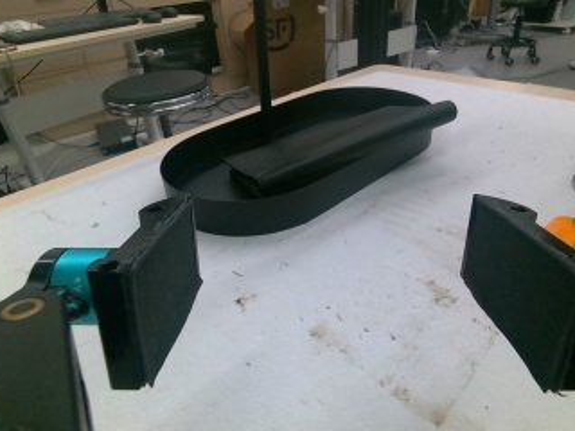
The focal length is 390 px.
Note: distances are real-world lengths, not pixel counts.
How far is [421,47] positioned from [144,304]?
147.48 inches

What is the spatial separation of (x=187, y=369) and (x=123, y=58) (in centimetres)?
191.6

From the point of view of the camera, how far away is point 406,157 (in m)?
0.358

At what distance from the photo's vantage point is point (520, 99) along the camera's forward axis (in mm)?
487

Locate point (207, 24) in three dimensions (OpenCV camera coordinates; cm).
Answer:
(-51.9, -124.6, 254.0)

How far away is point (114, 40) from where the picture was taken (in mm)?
1329

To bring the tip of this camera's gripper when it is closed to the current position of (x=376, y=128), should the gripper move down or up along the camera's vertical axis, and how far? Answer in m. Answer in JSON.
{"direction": "up", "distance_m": 0.079}

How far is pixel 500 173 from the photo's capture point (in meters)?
0.333

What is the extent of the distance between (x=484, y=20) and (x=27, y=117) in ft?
12.054

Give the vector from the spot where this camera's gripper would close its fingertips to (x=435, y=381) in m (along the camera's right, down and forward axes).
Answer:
(0.057, 0.070, 0.065)

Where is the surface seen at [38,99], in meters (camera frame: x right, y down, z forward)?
(-0.985, -0.459, 1.556)

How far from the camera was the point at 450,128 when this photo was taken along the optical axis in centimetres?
42.4

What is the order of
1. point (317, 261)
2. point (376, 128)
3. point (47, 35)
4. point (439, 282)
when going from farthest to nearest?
1. point (47, 35)
2. point (376, 128)
3. point (317, 261)
4. point (439, 282)

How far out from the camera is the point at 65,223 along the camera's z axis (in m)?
0.320

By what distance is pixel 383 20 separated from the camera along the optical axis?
4.350 ft

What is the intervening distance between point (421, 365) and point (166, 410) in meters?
0.121

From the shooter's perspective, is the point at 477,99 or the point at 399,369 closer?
the point at 399,369

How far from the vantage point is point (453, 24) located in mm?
3394

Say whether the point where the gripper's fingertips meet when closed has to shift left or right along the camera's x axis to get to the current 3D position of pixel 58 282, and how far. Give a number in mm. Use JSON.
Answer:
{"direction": "left", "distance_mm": 59}

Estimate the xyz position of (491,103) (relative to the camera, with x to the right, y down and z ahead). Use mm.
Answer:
(257, -141, 483)

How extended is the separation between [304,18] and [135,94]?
168.4cm

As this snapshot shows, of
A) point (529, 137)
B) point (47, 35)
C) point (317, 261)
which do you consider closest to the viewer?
point (317, 261)

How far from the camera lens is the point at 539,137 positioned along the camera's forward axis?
0.389 meters

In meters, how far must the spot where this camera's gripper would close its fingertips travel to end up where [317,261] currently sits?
0.145

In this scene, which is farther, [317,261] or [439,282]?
[317,261]

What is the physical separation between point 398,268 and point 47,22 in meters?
1.736

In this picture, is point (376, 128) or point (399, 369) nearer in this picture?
point (399, 369)
